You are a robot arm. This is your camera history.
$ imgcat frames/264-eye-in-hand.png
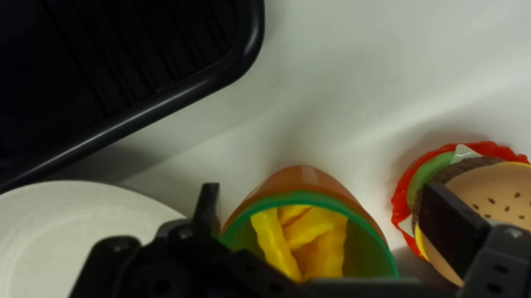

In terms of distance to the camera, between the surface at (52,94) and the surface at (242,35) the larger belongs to the surface at (52,94).
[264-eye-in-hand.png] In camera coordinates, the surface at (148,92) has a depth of 23.5 cm.
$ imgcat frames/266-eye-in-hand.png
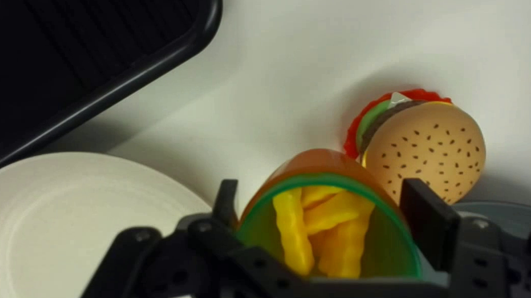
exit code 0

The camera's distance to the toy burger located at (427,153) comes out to 21.2 cm.
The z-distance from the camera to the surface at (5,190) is 25.7 cm.
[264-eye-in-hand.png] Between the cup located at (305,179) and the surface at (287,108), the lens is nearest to the cup located at (305,179).
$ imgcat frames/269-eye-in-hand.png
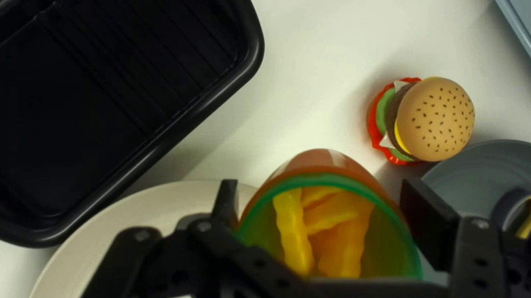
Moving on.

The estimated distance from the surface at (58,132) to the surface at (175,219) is 10.9 cm.
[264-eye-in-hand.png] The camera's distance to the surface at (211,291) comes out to 9.4 cm.
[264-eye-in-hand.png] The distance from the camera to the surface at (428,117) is 22.6 cm.
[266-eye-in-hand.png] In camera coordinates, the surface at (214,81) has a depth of 26.2 cm.
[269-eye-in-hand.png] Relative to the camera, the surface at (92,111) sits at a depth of 27.8 cm.
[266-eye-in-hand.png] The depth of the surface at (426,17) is 24.7 cm.
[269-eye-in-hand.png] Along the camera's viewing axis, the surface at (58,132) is 27.2 cm out.
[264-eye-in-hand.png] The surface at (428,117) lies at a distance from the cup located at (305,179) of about 8.8 cm.
